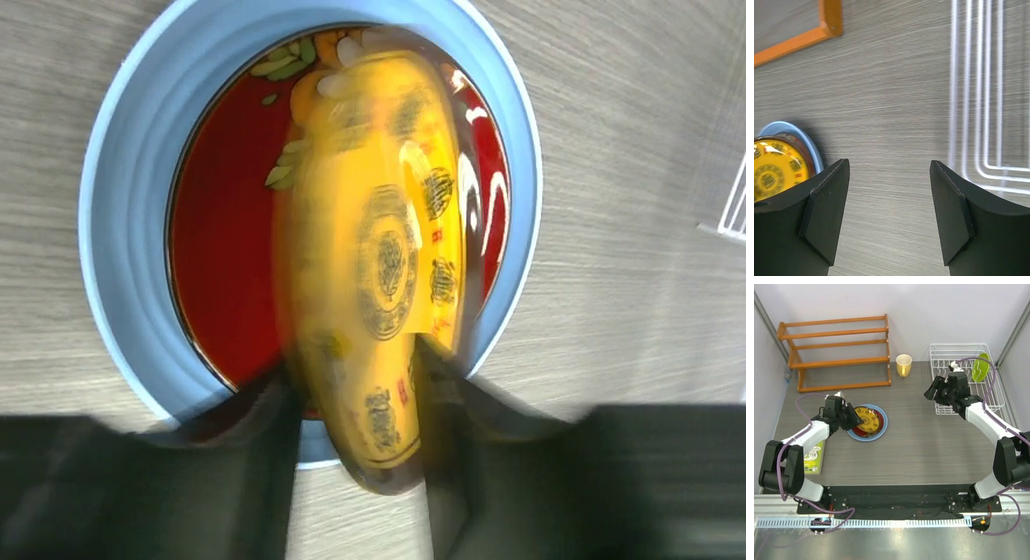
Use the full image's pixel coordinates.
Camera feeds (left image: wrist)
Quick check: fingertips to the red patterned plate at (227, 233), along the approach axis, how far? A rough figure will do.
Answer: Around 0.03 meters forward.
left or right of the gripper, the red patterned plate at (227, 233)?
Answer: My answer: left.
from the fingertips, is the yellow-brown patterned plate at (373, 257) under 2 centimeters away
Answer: No.
